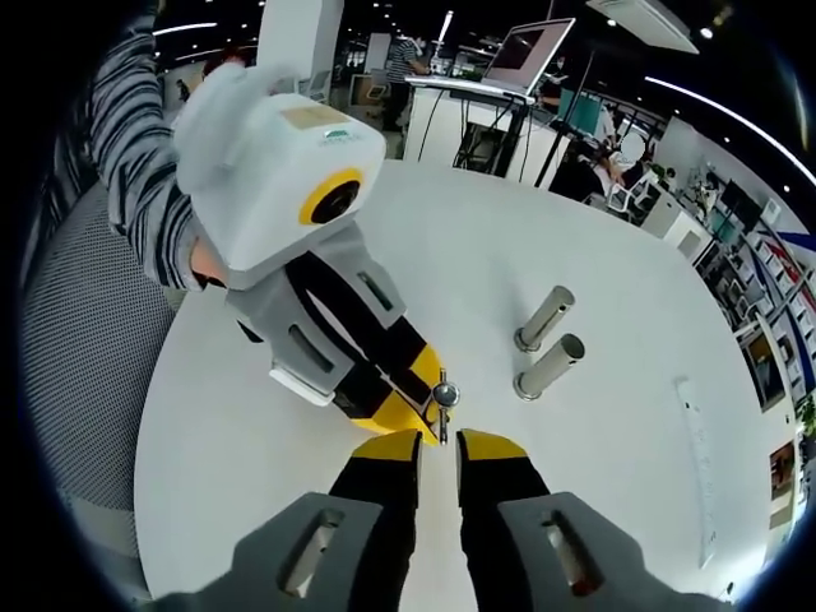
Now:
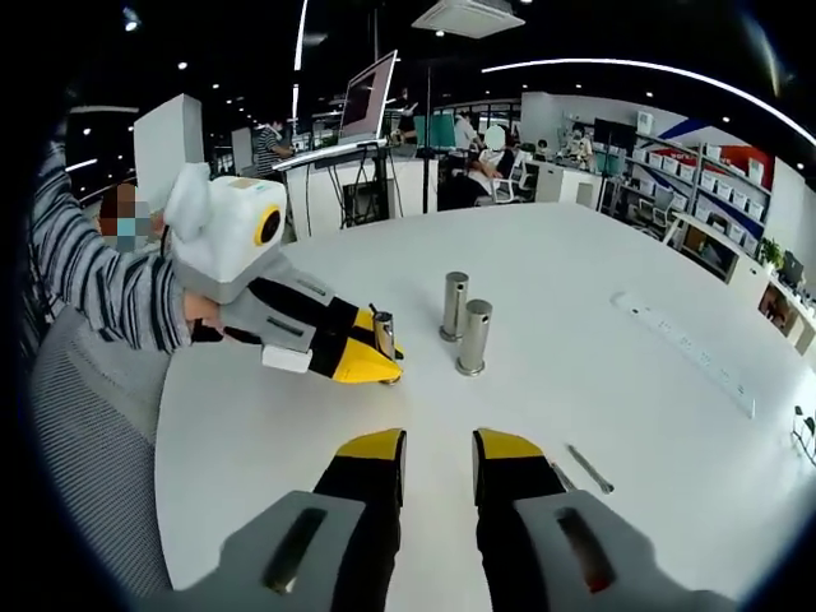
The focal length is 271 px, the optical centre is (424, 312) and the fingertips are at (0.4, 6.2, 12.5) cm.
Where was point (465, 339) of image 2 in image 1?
[540, 362]
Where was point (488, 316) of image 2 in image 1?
[576, 361]
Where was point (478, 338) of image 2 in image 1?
[554, 373]
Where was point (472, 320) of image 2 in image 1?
[559, 355]
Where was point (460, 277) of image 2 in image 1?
[567, 297]
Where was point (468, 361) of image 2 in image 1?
[529, 383]
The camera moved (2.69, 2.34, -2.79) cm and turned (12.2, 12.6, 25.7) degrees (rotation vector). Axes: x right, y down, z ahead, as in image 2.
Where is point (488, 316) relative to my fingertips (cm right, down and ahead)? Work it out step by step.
Same point in image 1: (576, 361)
Lens distortion: significant, but it mostly cancels in the depth
Corrected for the turn = (576, 361) rotated by (-12.2, -12.6, -25.7) degrees = (528, 358)
Parallax in y = 358 - 316 = 42 px
Pixels from centre = 358 - 312 = 46 px
Depth = (focal length * move down - pixels from centre * move ahead) / parallax = (271 * 2.34 - 46 * (-2.79)) / 42 = (634.14 - (-128.34)) / 42 = 762.48 / 42 = 18.2 cm
Right of the camera = (x - centre x) * depth / focal length = (488 - 424) * 18.2 / 271 = 4.3 cm
Down from the camera = (y - centre y) * depth / focal length = (316 - 312) * 18.2 / 271 = 0.3 cm
From the fingertips = (right, down, depth) - fingertips = (4.3, 0.3, 18.2) - (0.4, 6.2, 12.5) = (3.9, -5.9, 5.7) cm
Would the fingertips close on that exact spot? no
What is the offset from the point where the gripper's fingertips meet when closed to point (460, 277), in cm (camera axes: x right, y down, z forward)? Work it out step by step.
Same point in image 1: (567, 297)
Lens distortion: too large to triangulate
Estimated depth ≈ 23.0 cm
Right of the camera = (x - centre x) * depth / focal length = (460 - 424) * 23.0 / 271 = 3.1 cm
Down from the camera = (y - centre y) * depth / focal length = (277 - 312) * 23.0 / 271 = -3.0 cm
From the fingertips = (right, down, depth) - fingertips = (3.1, -3.0, 23.0) - (0.4, 6.2, 12.5) = (2.7, -9.2, 10.5) cm
Would the fingertips close on that exact spot? no
